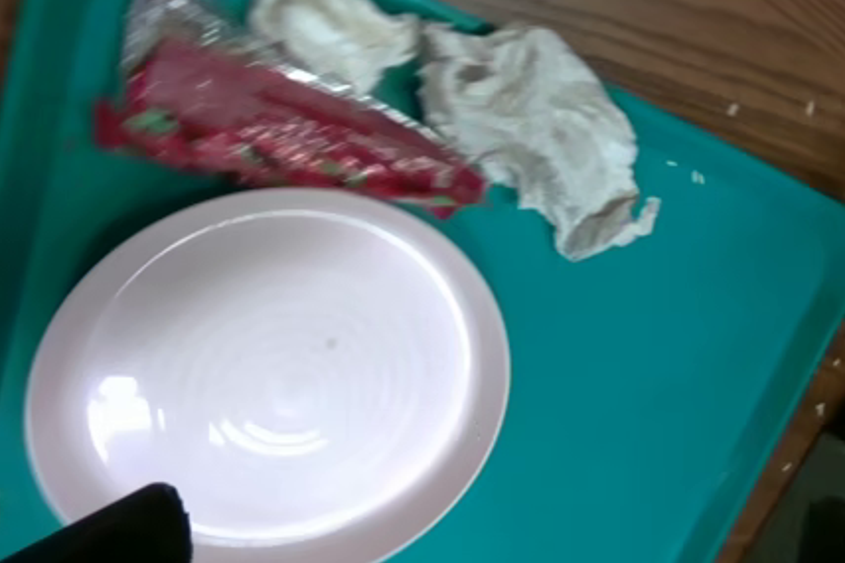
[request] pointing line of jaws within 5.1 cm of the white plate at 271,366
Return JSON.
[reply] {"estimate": false}
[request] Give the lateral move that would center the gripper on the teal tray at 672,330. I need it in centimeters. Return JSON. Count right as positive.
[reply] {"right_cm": 9.7}
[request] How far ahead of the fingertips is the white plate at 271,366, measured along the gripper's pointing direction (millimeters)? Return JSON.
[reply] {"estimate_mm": 154}
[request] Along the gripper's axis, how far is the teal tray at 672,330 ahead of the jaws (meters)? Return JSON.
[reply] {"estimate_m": 0.237}
